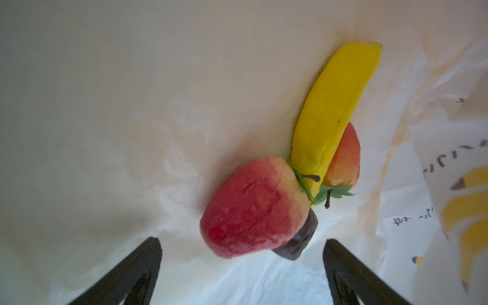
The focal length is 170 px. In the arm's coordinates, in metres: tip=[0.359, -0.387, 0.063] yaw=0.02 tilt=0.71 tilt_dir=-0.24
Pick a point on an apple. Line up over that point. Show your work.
Apple: pixel (253, 208)
Going straight down, the gripper lands at: (243, 247)
Offset right in the picture ≈ 0.012 m
Offset up in the picture ≈ 0.016 m
Picture right, in the arm's axes = (cos(yaw), sin(yaw)) = (cos(0.02), sin(0.02)) = (1.000, 0.020)
Picture up, in the arm's axes = (-sin(yaw), cos(yaw)) = (-0.020, 1.000)
Move = offset right × picture right + offset up × picture up = 0.012 × (1.000, 0.020) + 0.016 × (-0.020, 1.000) = (0.012, 0.016) m
Goal = tip + move = (0.359, -0.387) + (0.012, 0.016) = (0.371, -0.371) m
Distance to move = √(0.012² + 0.016²) = 0.02000 m
Lined up before the move (within 0.02 m)? 0.02000 ≥ 0.02, so no
